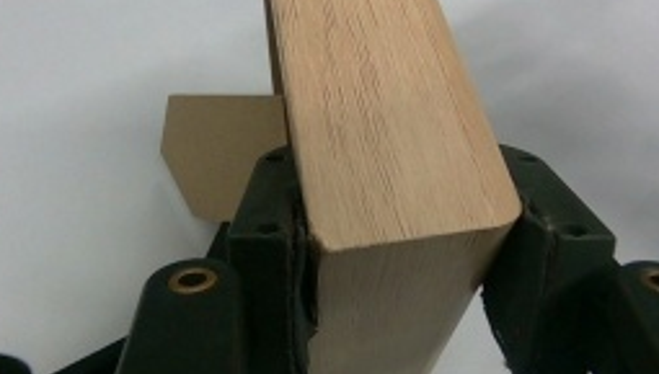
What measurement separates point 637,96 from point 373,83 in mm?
259

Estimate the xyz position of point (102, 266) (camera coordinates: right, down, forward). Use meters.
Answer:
(-0.073, 0.026, 0.183)

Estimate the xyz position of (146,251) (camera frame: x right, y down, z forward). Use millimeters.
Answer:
(-61, 21, 188)

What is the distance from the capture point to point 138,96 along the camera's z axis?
0.736ft

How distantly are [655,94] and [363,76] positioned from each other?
269 millimetres

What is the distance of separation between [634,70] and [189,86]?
0.228 metres

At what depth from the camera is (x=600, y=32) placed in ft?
0.999

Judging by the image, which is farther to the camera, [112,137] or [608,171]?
[608,171]

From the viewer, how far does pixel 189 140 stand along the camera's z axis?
208 millimetres

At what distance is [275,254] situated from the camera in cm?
6.8

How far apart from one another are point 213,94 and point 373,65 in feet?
0.551

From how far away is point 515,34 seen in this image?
289mm

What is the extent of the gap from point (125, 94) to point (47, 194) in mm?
52

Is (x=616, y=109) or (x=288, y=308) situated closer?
(x=288, y=308)

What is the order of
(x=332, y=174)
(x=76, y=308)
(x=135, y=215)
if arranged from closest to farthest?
(x=332, y=174) → (x=76, y=308) → (x=135, y=215)

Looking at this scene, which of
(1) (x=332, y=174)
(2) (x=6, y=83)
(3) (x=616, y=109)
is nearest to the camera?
(1) (x=332, y=174)

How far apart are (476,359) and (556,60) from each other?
171mm

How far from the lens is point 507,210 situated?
0.065m

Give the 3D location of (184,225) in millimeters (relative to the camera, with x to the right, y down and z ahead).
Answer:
(-50, 13, 195)

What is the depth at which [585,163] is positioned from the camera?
0.810 ft

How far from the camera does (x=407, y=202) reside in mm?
65

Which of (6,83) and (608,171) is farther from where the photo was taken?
(608,171)

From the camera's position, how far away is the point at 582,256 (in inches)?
2.51
